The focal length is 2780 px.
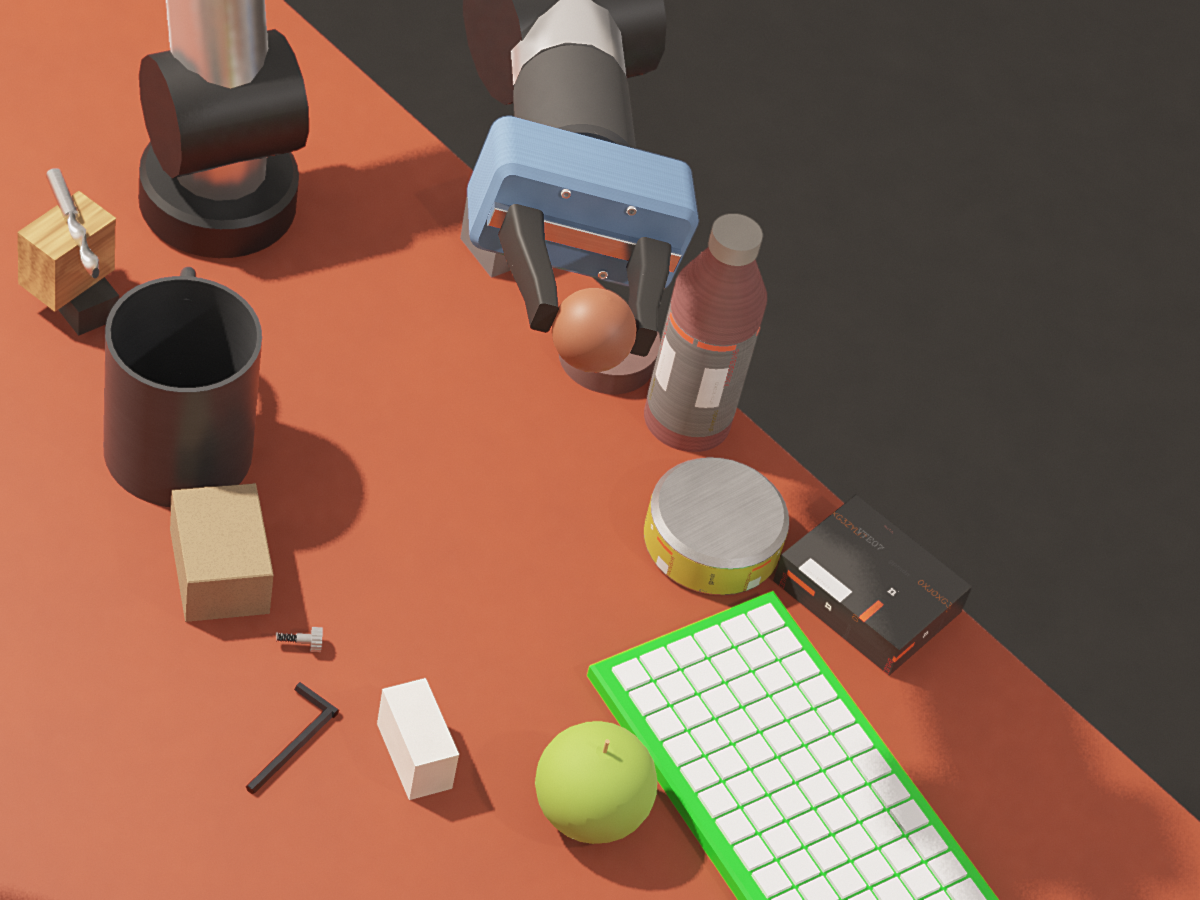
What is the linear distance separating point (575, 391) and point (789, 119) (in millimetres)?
1590

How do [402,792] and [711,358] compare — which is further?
[711,358]

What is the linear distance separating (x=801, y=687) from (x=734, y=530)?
10.7cm

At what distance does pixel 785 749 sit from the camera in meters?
1.59

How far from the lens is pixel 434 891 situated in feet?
4.98

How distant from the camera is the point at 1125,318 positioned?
316.8 cm

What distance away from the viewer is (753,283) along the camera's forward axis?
1.65 metres

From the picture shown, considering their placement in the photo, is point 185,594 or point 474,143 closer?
point 185,594

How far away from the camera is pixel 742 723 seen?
1600 mm

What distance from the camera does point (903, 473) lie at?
2969 millimetres

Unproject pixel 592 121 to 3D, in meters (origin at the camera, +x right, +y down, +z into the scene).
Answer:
(-0.004, -0.164, 1.382)

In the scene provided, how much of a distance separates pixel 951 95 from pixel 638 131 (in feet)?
1.33

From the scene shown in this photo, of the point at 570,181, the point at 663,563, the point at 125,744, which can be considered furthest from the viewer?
the point at 663,563

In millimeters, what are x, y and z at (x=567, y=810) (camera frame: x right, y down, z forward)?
(-18, 197, 1515)

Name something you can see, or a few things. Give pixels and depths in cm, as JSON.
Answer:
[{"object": "mug", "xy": [180, 353], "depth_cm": 168.3}]

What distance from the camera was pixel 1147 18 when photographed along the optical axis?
3515 millimetres

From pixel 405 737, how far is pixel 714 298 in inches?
12.79

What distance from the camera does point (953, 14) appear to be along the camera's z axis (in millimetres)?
3464
